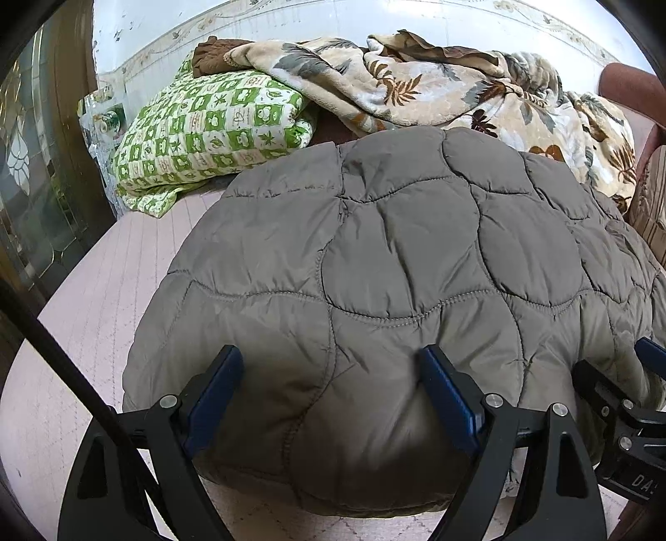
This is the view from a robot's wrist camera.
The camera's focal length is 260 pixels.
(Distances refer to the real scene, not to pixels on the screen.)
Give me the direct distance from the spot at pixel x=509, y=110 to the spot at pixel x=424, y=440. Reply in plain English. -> I'd say 0.536 metres.
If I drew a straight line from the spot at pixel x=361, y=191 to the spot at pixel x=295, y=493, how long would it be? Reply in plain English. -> My estimate is 0.191 metres.
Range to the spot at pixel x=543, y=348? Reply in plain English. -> That's 0.090 metres.
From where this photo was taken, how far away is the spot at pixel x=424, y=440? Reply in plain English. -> Somewhere near 0.084 metres.
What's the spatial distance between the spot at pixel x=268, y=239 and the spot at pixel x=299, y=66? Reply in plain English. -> Best guess: 0.342 metres.
